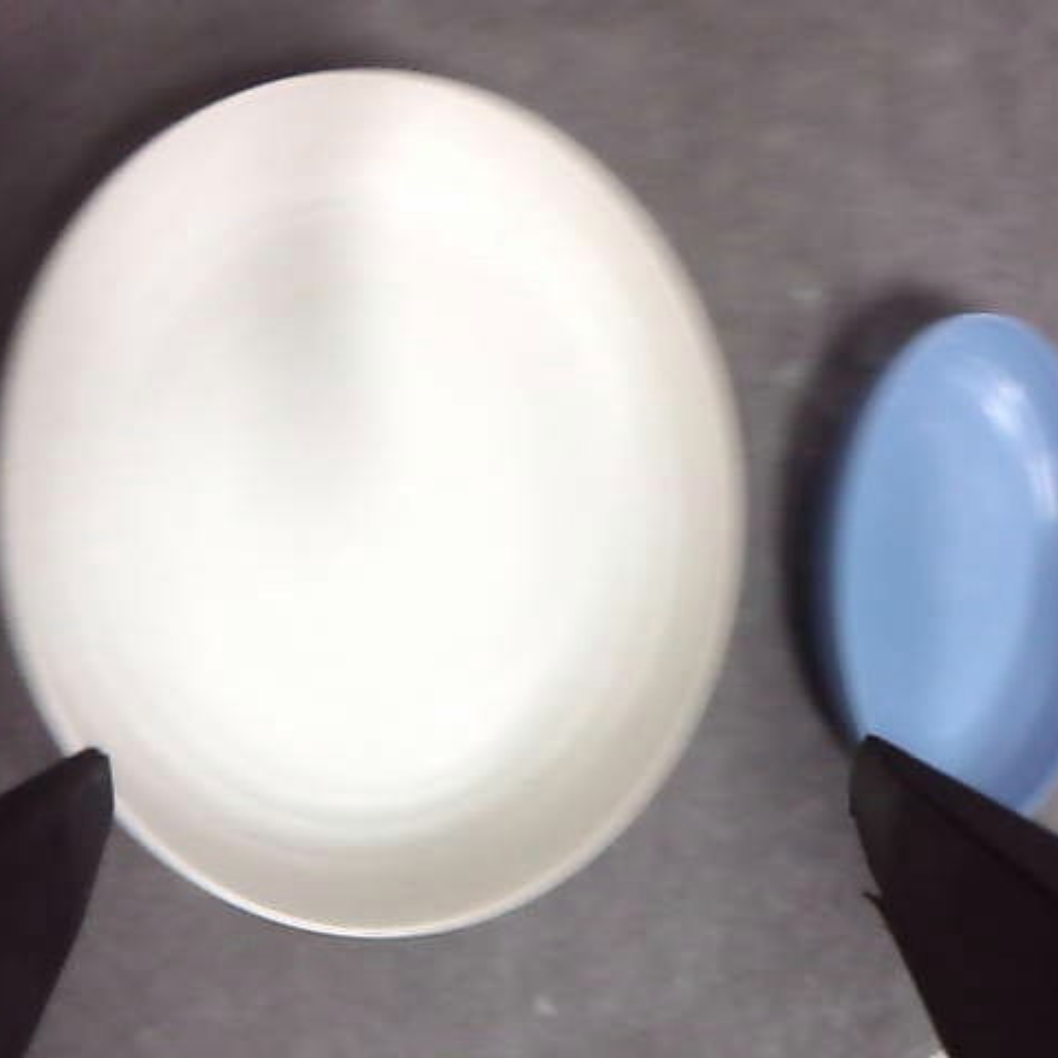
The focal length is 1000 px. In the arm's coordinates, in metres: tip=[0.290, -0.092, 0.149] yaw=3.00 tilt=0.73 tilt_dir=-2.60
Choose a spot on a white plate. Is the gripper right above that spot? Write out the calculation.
White plate: at (373, 497)
Spot straight below the gripper: (179, 702)
Offset right in the image ≈ 0.049 m
Offset up in the image ≈ 0.049 m
Image right, in the arm's axes = (cos(yaw), sin(yaw)) = (cos(3.00), sin(3.00)) = (-0.990, 0.141)
Image up, in the arm's axes = (-sin(yaw), cos(yaw)) = (-0.141, -0.990)
Move = offset right × image right + offset up × image up = 0.049 × (-0.990, 0.141) + 0.049 × (-0.141, -0.990) = (-0.055, -0.042) m
New position = tip + move = (0.290, -0.092) + (-0.055, -0.042) = (0.235, -0.134) m
Length of the move = √((-0.055)² + (-0.042)²) = 0.069 m
Lined up (within 0.02 m)? 0.069 ≥ 0.02, so no
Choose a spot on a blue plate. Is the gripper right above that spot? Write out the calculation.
Blue plate: at (970, 552)
Spot straight below the gripper: (179, 702)
Offset right in the image ≈ 0.327 m
Offset up in the image ≈ 0.043 m
Image right, in the arm's axes = (cos(yaw), sin(yaw)) = (cos(3.00), sin(3.00)) = (-0.990, 0.141)
Image up, in the arm's axes = (-sin(yaw), cos(yaw)) = (-0.141, -0.990)
Move = offset right × image right + offset up × image up = 0.327 × (-0.990, 0.141) + 0.043 × (-0.141, -0.990) = (-0.330, 0.004) m
New position = tip + move = (0.290, -0.092) + (-0.330, 0.004) = (-0.040, -0.088) m
Length of the move = √((-0.330)² + 0.004²) = 0.330 m
Lined up (within 0.02 m)? 0.330 ≥ 0.02, so no
